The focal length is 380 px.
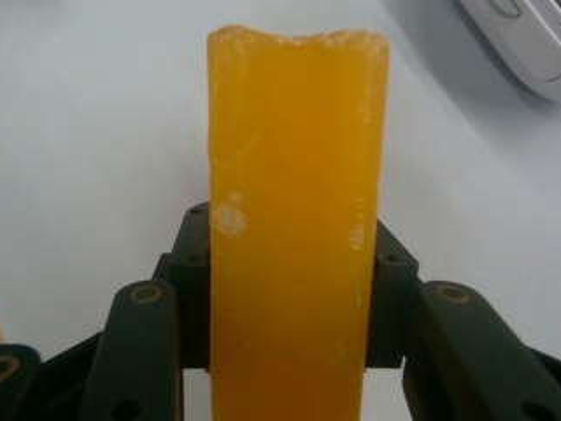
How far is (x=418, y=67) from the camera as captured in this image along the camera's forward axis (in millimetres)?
212

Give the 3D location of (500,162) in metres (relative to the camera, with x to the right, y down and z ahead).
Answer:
(0.113, -0.025, 0.208)

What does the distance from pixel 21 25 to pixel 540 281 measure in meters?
0.293

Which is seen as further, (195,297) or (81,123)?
(81,123)

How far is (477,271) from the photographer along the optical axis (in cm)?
19.5

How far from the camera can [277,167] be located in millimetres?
69

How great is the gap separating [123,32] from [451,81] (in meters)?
0.177

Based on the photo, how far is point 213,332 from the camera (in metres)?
0.075

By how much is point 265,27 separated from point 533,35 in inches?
4.81

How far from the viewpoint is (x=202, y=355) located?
8.0cm

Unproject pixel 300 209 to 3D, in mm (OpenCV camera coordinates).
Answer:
(4, 0, 71)

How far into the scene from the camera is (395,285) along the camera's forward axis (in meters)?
0.080

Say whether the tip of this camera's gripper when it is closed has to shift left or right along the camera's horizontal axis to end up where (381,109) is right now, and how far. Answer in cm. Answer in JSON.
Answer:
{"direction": "right", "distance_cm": 2.0}

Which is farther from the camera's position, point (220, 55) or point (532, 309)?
point (532, 309)

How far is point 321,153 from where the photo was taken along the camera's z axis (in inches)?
2.72

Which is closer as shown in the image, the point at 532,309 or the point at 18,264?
the point at 18,264

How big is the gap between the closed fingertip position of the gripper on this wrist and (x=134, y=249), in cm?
9.1

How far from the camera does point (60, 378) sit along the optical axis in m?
0.060

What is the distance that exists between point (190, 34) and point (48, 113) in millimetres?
84

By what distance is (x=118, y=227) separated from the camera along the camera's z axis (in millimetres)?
175

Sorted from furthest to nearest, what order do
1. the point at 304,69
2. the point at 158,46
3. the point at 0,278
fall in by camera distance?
the point at 158,46 > the point at 0,278 > the point at 304,69

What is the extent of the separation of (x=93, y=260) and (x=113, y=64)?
0.331 feet

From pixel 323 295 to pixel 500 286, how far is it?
158 millimetres

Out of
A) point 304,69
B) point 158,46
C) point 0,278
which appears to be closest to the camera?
point 304,69

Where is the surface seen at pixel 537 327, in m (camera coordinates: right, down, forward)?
(0.122, 0.056, 0.194)

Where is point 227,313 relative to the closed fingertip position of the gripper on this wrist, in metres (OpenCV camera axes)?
(-0.008, 0.014, -0.039)

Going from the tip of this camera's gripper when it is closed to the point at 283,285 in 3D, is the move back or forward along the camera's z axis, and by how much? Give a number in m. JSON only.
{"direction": "back", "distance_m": 0.040}
